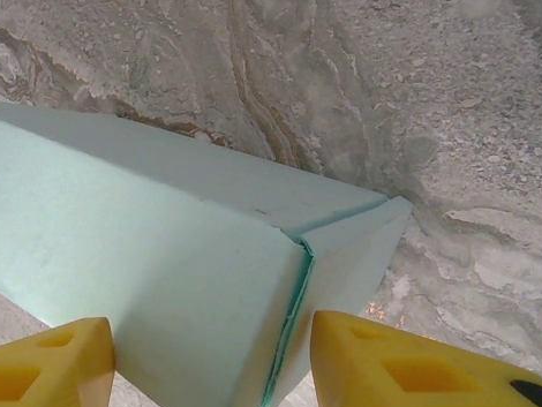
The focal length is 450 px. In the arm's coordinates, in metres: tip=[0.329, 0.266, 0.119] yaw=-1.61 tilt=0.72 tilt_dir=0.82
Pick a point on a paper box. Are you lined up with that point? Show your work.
Paper box: pixel (103, 246)
Spot straight below the gripper: (213, 335)
Gap right in the image ≈ -0.026 m
Gap up in the image ≈ 0.018 m
Image right, in the arm's axes = (cos(yaw), sin(yaw)) = (cos(-1.61), sin(-1.61)) = (-0.039, -0.999)
Image up, in the arm's axes = (-sin(yaw), cos(yaw)) = (0.999, -0.039)
Move = gap right × image right + gap up × image up = -0.026 × (-0.039, -0.999) + 0.018 × (0.999, -0.039) = (0.019, 0.025) m
New position = tip + move = (0.329, 0.266) + (0.019, 0.025) = (0.348, 0.291) m
Distance to move = √(0.019² + 0.025²) = 0.031 m
Lined up (within 0.02 m)? 0.031 ≥ 0.02, so no
